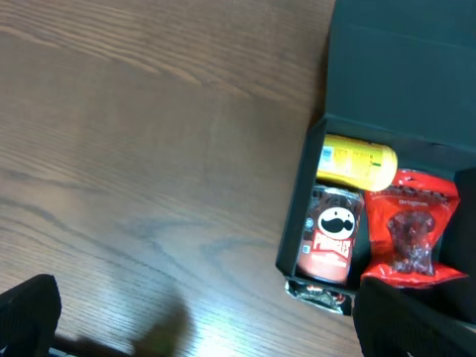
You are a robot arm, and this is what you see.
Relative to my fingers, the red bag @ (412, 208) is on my right.
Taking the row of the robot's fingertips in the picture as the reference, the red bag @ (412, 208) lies above it.
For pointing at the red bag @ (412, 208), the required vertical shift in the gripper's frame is down.
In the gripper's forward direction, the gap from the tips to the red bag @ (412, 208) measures 250 mm.
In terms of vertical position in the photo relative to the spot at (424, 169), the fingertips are further down.
